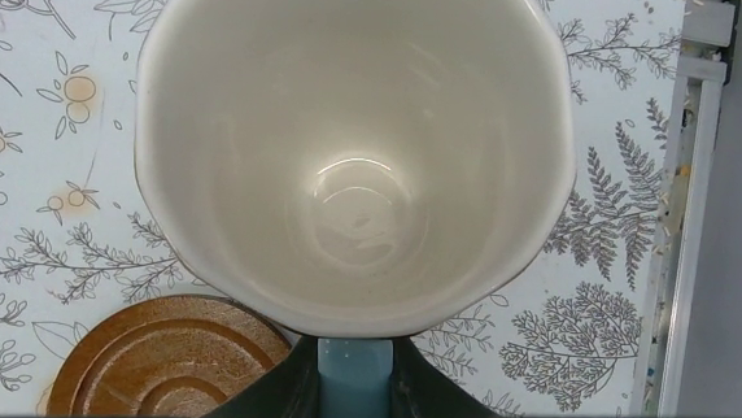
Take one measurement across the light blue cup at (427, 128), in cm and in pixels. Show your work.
Physical size ~ 8.0 cm
Endpoints: (203, 278), (558, 41)
Apparent size = sqrt((558 - 203)**2 + (278 - 41)**2) = 427 px
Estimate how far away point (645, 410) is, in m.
0.253
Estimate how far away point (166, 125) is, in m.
0.096
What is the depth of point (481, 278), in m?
0.100
